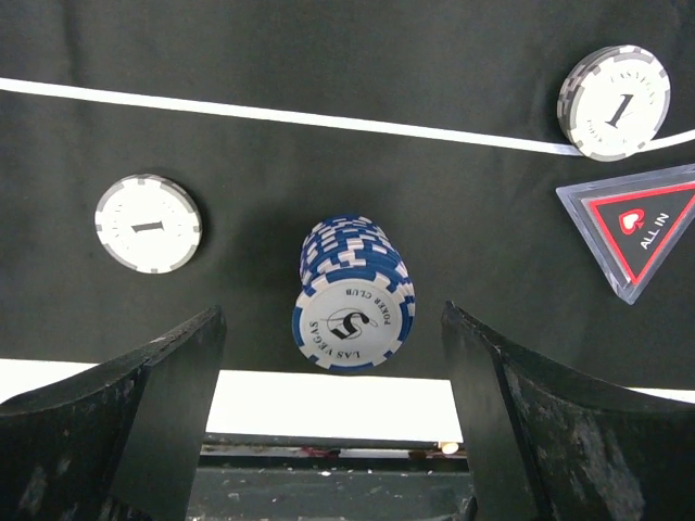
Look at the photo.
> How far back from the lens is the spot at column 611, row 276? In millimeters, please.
That's 201mm.
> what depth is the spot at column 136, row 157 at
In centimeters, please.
16.7cm, roughly.
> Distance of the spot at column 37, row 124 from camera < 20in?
yes
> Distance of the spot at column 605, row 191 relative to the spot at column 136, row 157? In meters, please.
Best guess: 0.194m.
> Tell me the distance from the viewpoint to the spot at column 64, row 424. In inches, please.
Roughly 2.6in.
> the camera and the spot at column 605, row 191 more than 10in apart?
no
